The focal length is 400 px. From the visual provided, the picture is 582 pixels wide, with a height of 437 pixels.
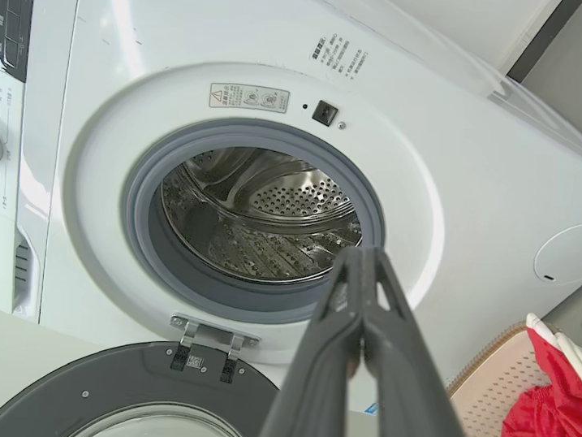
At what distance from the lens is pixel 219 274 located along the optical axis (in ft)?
2.25

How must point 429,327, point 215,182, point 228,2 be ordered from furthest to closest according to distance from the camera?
point 215,182 → point 429,327 → point 228,2

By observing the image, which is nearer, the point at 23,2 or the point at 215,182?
the point at 23,2

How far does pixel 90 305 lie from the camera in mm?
648

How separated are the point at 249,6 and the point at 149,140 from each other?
194mm

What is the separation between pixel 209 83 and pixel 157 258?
0.27 m

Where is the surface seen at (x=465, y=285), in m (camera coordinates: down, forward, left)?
(0.096, 0.551, -0.250)

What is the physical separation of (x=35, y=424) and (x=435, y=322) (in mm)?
550

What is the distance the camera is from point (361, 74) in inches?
15.58

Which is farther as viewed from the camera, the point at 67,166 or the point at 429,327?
the point at 429,327

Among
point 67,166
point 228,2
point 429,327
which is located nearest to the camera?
point 228,2

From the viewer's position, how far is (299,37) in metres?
0.39

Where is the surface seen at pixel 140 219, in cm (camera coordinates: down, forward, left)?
(0.2, 55.9, 19.2)

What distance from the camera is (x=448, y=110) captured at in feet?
1.33

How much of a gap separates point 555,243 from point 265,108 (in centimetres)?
41.0

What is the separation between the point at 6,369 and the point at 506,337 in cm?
131.2

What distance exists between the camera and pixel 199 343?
650 millimetres

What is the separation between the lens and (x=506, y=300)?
1.849 feet

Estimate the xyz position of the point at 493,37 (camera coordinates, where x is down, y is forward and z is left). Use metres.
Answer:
(-0.423, 0.894, -0.466)

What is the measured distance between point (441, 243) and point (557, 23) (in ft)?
2.36

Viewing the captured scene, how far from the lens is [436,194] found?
0.47 m

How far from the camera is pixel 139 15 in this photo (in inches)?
15.63
